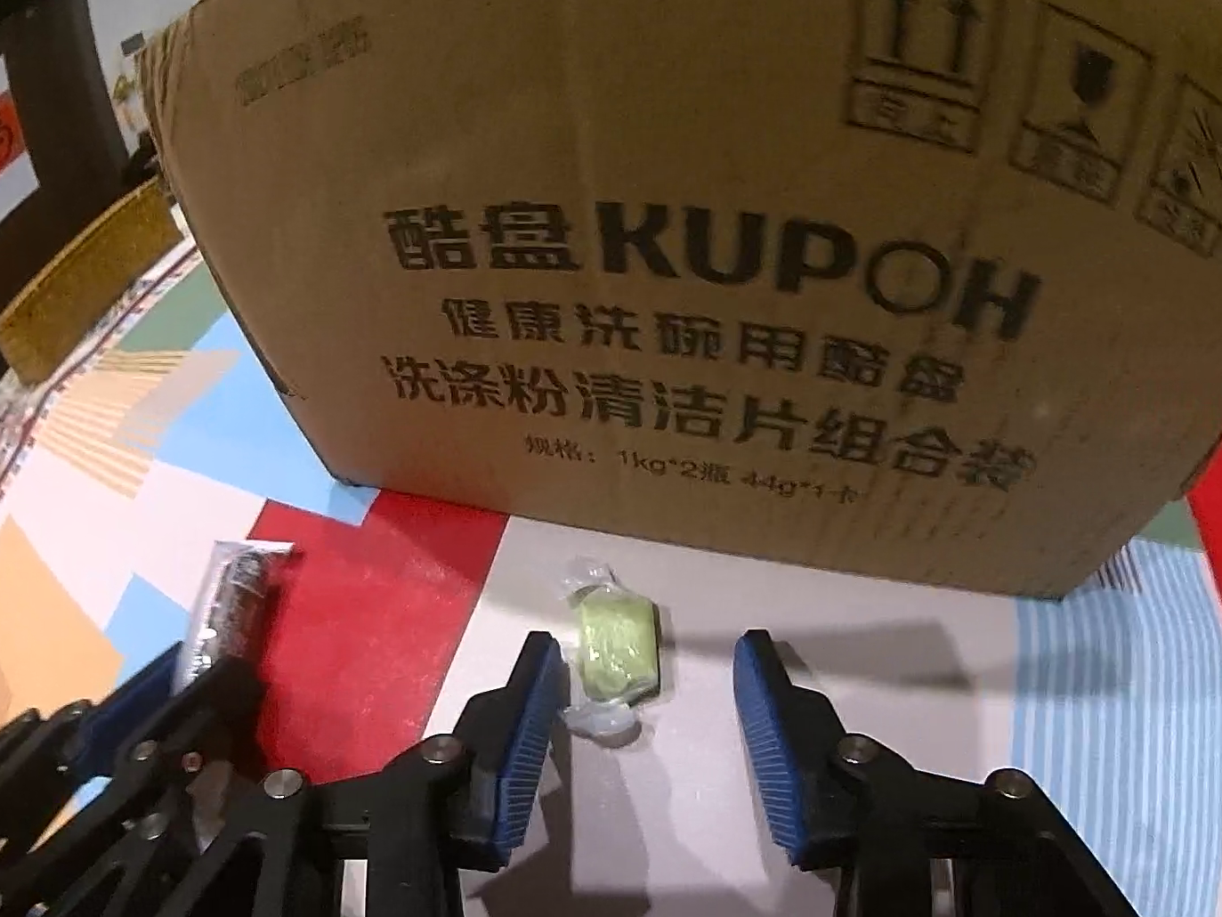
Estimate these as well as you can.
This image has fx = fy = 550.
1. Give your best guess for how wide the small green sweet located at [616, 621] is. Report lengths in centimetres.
approximately 1.7 centimetres
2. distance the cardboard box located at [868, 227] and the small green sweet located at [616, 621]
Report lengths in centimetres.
approximately 9.8 centimetres
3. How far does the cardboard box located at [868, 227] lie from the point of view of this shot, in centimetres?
approximately 6.1 centimetres
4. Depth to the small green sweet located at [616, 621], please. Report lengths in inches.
approximately 5.0 inches
